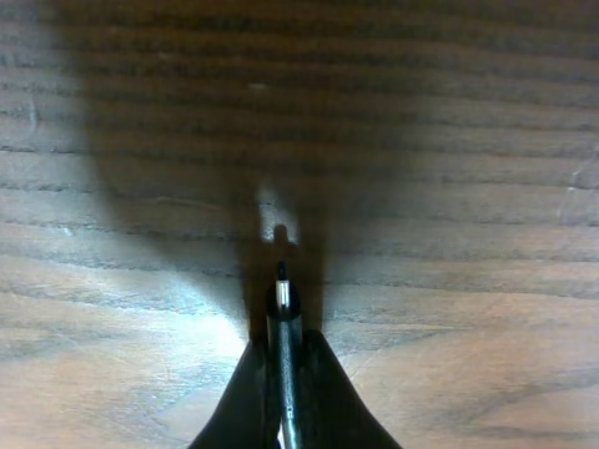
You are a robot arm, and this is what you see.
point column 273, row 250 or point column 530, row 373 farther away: point column 530, row 373
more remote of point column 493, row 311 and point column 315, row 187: point column 493, row 311
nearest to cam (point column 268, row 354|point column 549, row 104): point column 549, row 104
